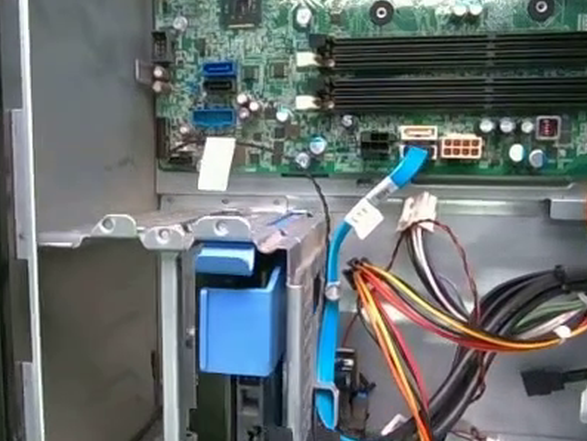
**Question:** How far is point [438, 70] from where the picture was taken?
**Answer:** Approximately 29 cm.

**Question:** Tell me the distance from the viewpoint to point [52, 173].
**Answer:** Approximately 23 cm.

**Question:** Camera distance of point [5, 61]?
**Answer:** Approximately 17 cm.

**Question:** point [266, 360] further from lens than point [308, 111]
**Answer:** No.

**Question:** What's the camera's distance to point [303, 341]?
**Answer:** Approximately 20 cm.

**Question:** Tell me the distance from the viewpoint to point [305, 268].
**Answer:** Approximately 21 cm.

